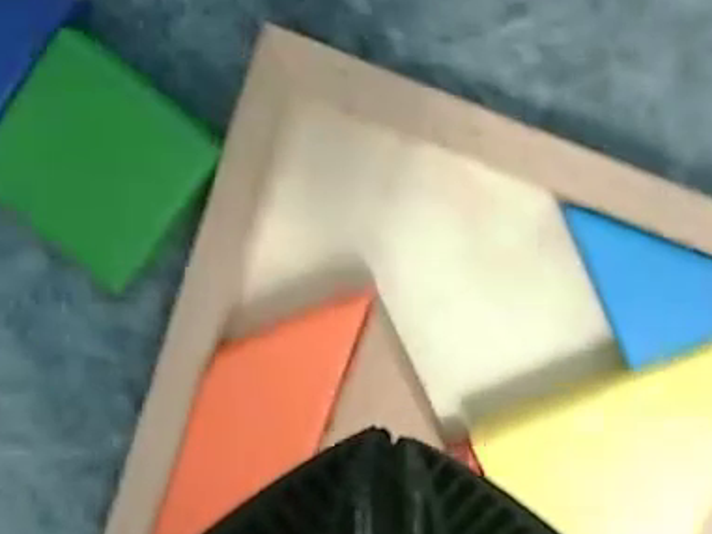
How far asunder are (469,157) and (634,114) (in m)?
0.03

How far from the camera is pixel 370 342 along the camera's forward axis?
163 mm

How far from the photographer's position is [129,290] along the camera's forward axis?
0.17 m

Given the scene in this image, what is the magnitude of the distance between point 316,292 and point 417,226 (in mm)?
24

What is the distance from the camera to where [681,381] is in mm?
153

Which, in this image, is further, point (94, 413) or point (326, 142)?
point (94, 413)

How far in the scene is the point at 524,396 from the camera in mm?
164

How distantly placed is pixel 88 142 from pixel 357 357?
0.06 meters

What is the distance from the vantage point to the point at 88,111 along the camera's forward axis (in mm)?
160

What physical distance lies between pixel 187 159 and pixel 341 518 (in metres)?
0.08

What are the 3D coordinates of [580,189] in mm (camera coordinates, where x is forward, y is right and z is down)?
(152, 41, -14)

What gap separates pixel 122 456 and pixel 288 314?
0.05 metres

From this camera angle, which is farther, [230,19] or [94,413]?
[94,413]

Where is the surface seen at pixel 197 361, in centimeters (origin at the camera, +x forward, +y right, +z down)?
(16.8, -3.1, 1.8)

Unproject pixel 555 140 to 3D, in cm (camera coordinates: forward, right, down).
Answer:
(15.1, 3.6, -2.3)

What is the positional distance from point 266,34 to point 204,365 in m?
0.06

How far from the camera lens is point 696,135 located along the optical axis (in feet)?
0.50

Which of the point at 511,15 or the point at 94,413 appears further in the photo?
the point at 94,413

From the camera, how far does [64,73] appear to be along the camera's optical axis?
0.16 metres

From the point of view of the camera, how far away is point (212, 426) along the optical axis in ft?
0.56

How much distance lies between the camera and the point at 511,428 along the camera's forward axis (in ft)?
0.52
